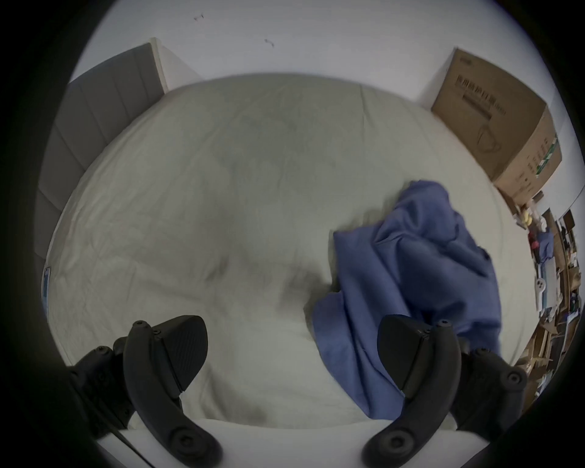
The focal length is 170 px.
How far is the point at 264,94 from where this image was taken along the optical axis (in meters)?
0.39

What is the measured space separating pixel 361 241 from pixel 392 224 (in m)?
0.05

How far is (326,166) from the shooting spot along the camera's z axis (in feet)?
0.80

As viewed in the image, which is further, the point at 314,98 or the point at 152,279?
the point at 314,98

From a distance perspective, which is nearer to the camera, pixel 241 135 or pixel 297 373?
pixel 297 373

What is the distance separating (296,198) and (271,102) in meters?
0.33

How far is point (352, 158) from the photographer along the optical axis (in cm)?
25.8

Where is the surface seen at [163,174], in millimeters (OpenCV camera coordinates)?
(-217, -101, 227)

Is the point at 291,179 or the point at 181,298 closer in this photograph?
the point at 181,298

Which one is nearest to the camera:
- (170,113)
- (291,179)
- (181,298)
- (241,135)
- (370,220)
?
(181,298)

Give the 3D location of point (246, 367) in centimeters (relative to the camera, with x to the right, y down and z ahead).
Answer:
(-4.2, 12.3, 12.5)

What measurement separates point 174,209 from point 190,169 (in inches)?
3.09

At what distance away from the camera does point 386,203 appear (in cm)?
21.9

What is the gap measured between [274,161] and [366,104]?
423mm

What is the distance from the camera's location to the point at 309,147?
264mm

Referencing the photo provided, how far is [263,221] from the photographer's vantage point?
0.640 feet

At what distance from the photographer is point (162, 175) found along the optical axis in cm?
22.5

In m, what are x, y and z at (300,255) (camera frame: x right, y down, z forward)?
(0.008, 0.022, 0.180)

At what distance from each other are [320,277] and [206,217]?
0.15m

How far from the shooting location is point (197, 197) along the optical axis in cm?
20.7

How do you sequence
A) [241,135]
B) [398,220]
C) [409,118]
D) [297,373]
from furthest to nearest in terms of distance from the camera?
[409,118] > [241,135] > [398,220] > [297,373]

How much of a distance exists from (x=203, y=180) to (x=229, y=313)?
0.600 ft

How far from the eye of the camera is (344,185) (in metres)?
0.23
